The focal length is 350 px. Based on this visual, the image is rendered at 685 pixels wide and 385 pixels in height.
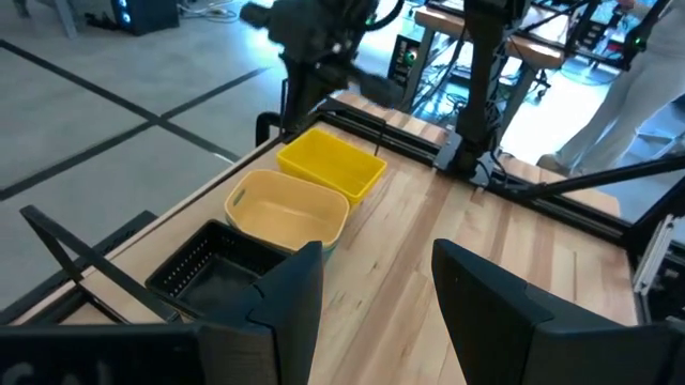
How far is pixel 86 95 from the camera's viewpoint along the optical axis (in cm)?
226.8

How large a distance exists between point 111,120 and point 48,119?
33.0cm

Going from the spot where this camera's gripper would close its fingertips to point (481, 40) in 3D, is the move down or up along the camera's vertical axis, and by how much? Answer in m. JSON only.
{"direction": "up", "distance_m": 0.258}

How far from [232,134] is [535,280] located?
6.571 feet

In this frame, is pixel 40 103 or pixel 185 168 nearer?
pixel 185 168

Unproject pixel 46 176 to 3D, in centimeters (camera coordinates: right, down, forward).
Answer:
(-149.7, -9.5, 171.4)

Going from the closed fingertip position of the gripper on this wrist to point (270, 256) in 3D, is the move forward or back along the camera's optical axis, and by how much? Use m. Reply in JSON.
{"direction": "forward", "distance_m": 0.335}

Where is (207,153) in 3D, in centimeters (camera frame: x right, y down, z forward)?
(-82.0, -25.2, 204.4)

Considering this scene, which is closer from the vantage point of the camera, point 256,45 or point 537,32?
point 537,32

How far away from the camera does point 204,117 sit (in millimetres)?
2311

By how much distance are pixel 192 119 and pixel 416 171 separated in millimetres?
1948

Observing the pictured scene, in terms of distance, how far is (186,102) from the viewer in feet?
7.892

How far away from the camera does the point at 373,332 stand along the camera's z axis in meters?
0.490

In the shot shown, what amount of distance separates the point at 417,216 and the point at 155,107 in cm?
224.0

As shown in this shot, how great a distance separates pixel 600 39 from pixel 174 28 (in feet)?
11.472

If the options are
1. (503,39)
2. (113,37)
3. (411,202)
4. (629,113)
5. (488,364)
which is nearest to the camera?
(488,364)

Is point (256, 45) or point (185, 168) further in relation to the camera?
point (256, 45)

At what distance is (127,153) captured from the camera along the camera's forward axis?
193.2 centimetres

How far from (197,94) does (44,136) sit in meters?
0.935

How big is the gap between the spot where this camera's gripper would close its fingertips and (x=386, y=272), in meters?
0.475

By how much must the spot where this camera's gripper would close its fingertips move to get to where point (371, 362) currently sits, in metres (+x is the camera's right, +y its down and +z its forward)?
(0.024, 0.202, 0.349)

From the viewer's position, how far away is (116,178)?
1782 millimetres

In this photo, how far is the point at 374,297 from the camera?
1.743 ft

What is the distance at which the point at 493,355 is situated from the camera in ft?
0.235

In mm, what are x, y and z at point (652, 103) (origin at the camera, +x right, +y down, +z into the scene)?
(1600, -485, 1790)

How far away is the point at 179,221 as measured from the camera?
0.526 meters

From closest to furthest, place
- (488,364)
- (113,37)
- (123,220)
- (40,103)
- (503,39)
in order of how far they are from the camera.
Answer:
1. (488,364)
2. (503,39)
3. (123,220)
4. (40,103)
5. (113,37)
